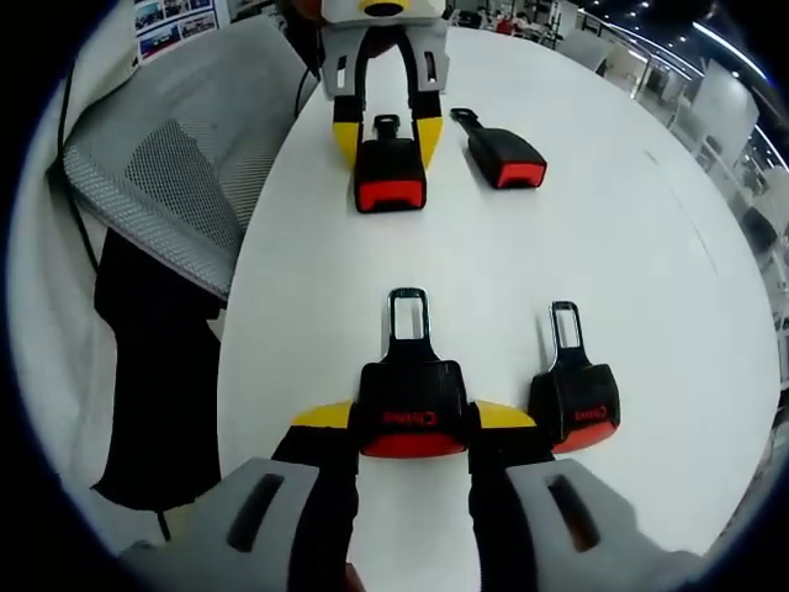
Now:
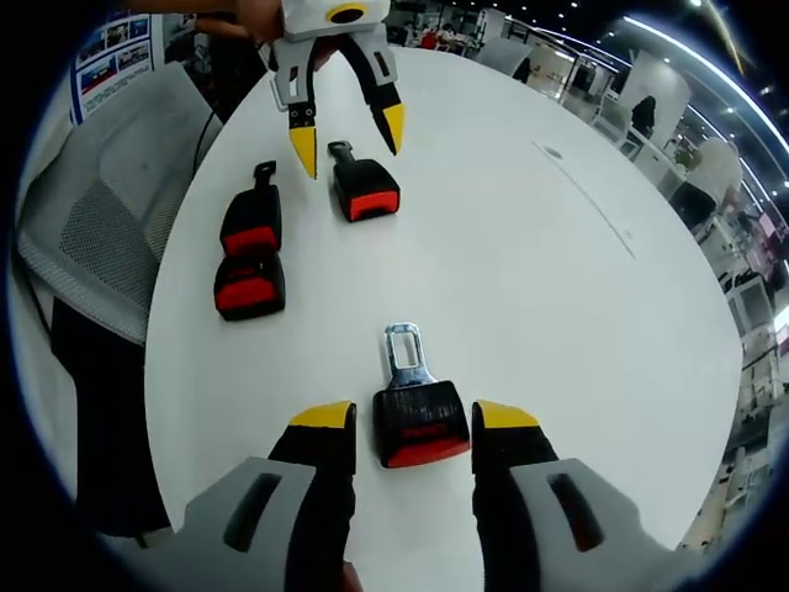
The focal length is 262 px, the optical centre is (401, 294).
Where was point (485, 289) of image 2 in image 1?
[617, 281]
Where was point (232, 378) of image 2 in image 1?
[366, 343]
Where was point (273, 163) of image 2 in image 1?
[394, 116]
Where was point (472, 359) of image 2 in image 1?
[611, 347]
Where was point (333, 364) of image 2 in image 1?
[493, 337]
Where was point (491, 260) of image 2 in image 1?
[619, 254]
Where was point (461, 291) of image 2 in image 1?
[601, 279]
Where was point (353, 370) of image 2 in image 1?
[513, 345]
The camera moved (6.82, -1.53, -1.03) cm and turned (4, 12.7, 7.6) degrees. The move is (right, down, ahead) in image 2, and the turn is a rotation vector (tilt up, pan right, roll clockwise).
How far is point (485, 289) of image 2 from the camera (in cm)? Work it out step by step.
Same point in image 1: (617, 281)
Lens distortion: too large to triangulate
Depth by eye ≈ 20.9 cm
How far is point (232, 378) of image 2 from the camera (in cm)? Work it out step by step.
Same point in image 1: (366, 343)
Lens distortion: too large to triangulate
Depth by eye ≈ 14.3 cm
